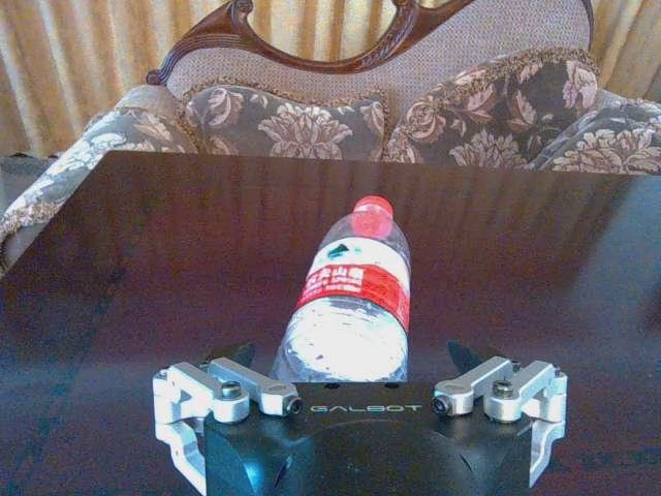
<question>Could you estimate how far the surface at (247, 63) is from the camera? Roughly is fine.</question>
<answer>1.43m</answer>
<question>What distance is the surface at (573, 445) from the camera at? Roughly is fine.</question>
<answer>0.21m</answer>
<question>The surface at (133, 128) vs the surface at (87, 301): is the first one nearer the camera?</question>
<answer>no</answer>
<question>Along the viewing direction, how far away is the surface at (347, 361)? Roughly is fine.</question>
<answer>0.18m</answer>
<question>What is the true 3D distance from the surface at (347, 361) to the surface at (247, 63)? Roughly is fine.</question>
<answer>1.47m</answer>
<question>camera to the surface at (31, 313) distance pls
Roughly is fine.</question>
<answer>0.26m</answer>
<question>In this picture, how far from the camera is the surface at (315, 81)? Roughly is fine.</question>
<answer>1.50m</answer>
